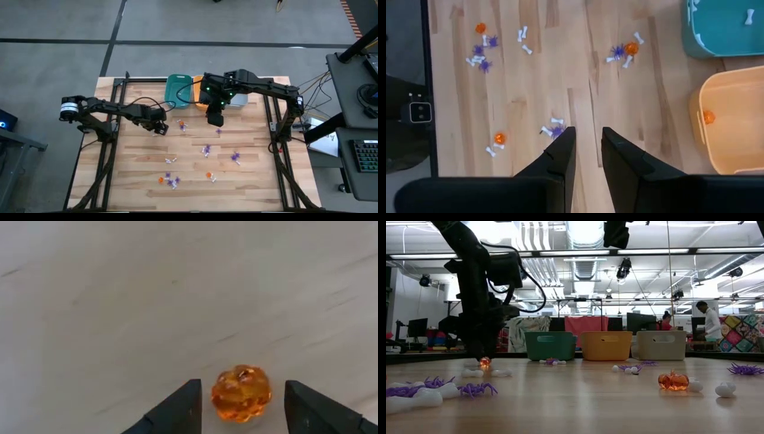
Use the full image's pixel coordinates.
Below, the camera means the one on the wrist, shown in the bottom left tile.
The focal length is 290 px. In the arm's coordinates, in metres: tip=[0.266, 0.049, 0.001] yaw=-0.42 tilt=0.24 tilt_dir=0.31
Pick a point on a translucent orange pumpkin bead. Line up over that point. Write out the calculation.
Translucent orange pumpkin bead: pixel (241, 393)
Where the gripper would land: (244, 392)
Offset right in the image ≈ -0.001 m
Offset up in the image ≈ 0.001 m
Image right, in the arm's axes = (cos(yaw), sin(yaw)) = (cos(-0.42), sin(-0.42)) = (0.913, -0.408)
Image up, in the arm's axes = (-sin(yaw), cos(yaw)) = (0.408, 0.913)
Move = offset right × image right + offset up × image up = -0.001 × (0.913, -0.408) + 0.001 × (0.408, 0.913) = (-0.001, 0.001) m
New position = tip + move = (0.266, 0.049) + (-0.001, 0.001) = (0.265, 0.050) m
Length of the move = √((-0.001)² + 0.001²) = 0.001 m
Lined up before moving (within 0.02 m)? 0.001 < 0.02, so yes
